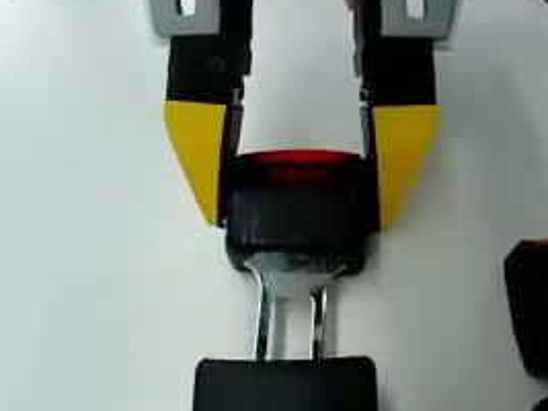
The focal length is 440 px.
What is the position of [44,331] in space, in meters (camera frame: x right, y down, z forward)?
(-0.098, 0.048, 0.161)

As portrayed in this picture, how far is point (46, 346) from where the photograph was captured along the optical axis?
15.6cm

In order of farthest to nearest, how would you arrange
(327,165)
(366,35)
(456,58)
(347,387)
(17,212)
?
1. (456,58)
2. (17,212)
3. (327,165)
4. (366,35)
5. (347,387)

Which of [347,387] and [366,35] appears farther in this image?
[366,35]

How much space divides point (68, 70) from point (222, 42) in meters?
0.206

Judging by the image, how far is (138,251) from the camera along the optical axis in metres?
0.177

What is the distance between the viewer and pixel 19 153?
237 mm

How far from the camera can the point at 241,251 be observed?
144mm

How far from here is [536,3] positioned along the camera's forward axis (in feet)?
0.960

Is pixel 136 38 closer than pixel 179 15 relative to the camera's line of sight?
No

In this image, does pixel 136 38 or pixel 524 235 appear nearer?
pixel 524 235

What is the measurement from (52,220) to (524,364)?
21.3 centimetres

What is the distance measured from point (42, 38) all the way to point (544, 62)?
39.5cm

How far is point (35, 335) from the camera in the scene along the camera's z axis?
0.525ft

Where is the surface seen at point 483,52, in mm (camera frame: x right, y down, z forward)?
(126, -105, 242)

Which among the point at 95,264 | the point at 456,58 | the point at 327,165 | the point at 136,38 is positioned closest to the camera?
the point at 327,165

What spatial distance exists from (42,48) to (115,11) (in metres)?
0.069

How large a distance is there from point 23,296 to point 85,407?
6.6cm

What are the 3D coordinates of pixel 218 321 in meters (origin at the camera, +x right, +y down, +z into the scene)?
(-0.020, 0.042, 0.153)

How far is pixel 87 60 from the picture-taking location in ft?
0.948

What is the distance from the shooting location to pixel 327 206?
0.146m

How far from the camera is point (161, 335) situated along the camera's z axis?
0.153 m

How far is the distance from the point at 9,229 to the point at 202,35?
0.480 feet
